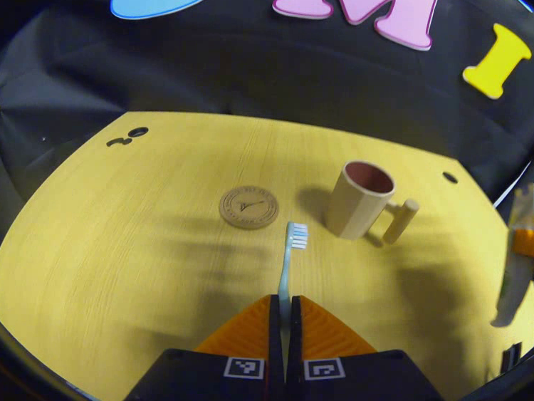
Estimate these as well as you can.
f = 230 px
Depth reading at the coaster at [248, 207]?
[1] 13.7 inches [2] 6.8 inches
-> 1
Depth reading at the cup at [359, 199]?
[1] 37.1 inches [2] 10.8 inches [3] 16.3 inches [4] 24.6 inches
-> 2
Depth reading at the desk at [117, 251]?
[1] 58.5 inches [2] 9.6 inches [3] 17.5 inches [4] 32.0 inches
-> 2
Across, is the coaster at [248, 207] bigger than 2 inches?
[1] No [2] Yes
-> 2
